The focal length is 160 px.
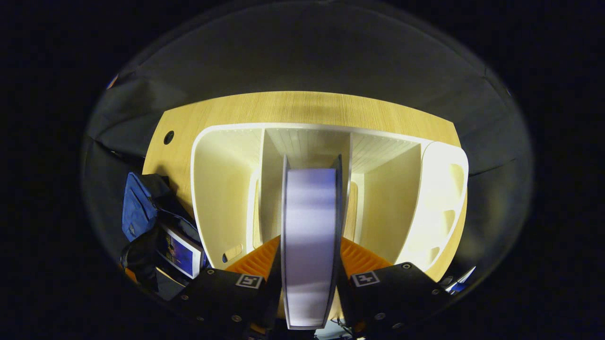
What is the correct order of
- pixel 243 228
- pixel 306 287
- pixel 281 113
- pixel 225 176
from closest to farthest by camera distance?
1. pixel 306 287
2. pixel 225 176
3. pixel 243 228
4. pixel 281 113

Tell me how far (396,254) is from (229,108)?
491mm

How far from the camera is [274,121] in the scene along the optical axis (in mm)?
329

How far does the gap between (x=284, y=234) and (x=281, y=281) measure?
1.80 inches

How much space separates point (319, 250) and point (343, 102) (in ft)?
1.18

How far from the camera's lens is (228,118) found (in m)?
0.34

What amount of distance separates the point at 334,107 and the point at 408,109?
0.734 feet

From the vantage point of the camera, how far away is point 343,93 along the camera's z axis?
1.083 ft

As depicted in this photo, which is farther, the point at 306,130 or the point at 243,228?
the point at 243,228

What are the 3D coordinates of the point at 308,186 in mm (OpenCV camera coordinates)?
(5, 12, 121)

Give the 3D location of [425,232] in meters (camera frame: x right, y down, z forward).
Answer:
(0.150, 0.083, 0.126)

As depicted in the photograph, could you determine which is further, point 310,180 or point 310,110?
point 310,110

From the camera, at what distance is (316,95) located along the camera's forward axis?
33.4 centimetres

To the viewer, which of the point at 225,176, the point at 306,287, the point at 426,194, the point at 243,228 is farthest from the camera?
the point at 243,228

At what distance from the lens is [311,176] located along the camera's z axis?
0.400ft

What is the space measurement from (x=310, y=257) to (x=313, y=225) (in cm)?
3.1

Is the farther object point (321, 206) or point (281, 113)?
point (281, 113)

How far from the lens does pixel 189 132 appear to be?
1.105 feet

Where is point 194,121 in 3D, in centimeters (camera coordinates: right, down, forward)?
(-32.9, -17.9, 34.3)

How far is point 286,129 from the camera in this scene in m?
0.13

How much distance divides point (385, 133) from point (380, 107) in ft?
0.93

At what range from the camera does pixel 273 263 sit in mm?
96

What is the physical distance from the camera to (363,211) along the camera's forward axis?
0.27 meters
